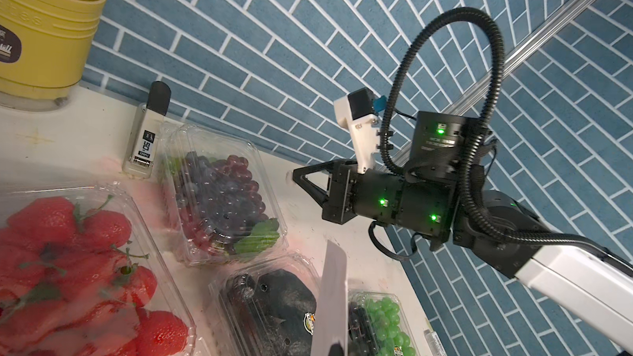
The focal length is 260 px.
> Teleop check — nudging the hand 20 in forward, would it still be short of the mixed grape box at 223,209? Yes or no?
no
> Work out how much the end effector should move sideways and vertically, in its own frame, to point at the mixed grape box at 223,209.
left: 15.3 cm and down: 7.7 cm
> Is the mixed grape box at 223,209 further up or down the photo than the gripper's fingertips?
up
